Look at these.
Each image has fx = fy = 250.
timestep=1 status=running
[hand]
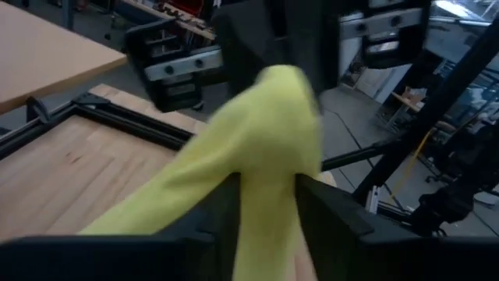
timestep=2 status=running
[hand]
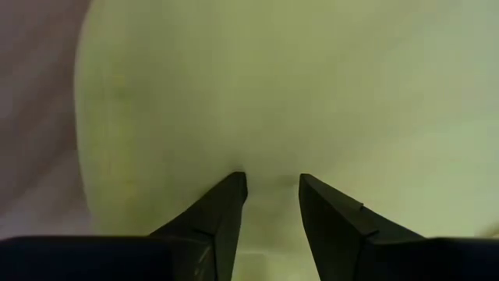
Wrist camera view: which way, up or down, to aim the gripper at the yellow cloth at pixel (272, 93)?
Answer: up
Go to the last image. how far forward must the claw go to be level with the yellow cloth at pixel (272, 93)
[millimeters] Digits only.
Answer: 8
